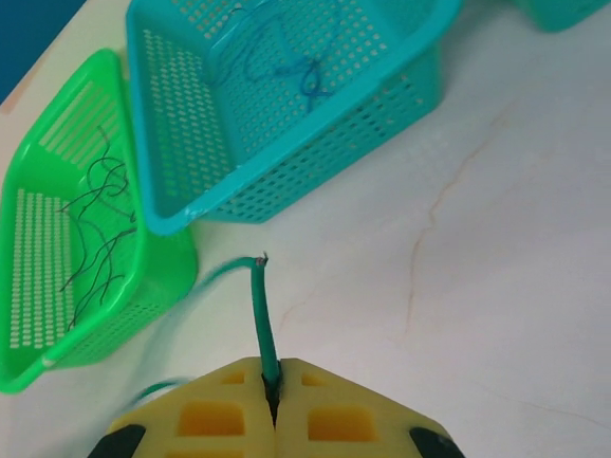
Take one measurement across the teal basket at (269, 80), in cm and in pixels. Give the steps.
Physical span: about 26.7 cm
Edges: (133, 106), (434, 106)
Span in the image = 434 - 133 = 301 px
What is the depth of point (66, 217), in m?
0.60
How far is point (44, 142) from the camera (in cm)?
59.2
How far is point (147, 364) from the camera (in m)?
0.43
